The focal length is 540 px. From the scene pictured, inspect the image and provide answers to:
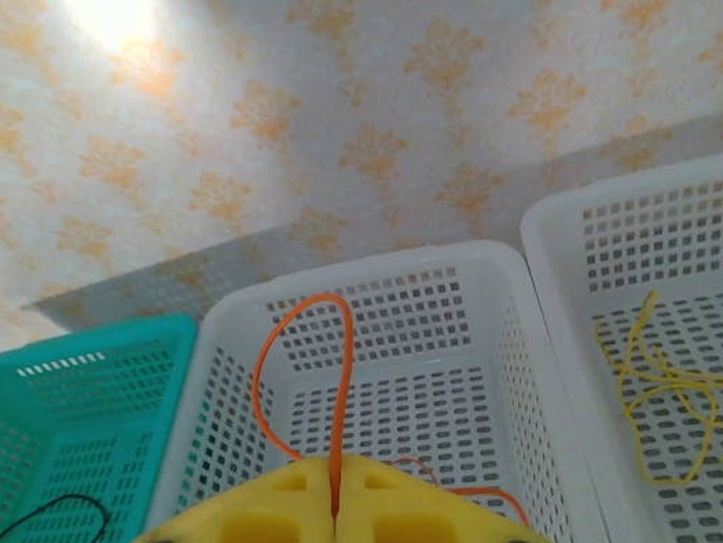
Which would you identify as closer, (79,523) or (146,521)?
(146,521)

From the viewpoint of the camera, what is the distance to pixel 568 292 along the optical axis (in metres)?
0.435

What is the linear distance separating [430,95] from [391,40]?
0.054 meters

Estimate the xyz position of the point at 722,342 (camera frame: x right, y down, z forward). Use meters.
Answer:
(0.272, 0.054, 0.412)

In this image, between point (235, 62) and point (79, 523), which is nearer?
point (235, 62)

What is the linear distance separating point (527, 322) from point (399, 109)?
194 mm

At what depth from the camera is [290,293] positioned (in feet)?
1.480

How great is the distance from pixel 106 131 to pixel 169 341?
18.2 centimetres

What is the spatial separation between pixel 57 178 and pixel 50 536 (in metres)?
0.318

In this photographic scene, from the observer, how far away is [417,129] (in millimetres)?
443

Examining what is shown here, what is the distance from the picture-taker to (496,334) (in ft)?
1.419

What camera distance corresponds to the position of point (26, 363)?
1.617 feet

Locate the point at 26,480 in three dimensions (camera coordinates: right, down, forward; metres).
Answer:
(-0.326, 0.203, 0.502)

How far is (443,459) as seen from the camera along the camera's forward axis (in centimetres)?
41.6

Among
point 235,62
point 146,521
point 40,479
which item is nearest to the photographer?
point 146,521

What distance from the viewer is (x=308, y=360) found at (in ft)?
1.602

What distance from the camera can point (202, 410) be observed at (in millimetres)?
397

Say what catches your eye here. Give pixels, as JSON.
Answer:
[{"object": "yellow cable", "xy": [664, 392]}, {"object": "orange-red cable", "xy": [341, 392]}]
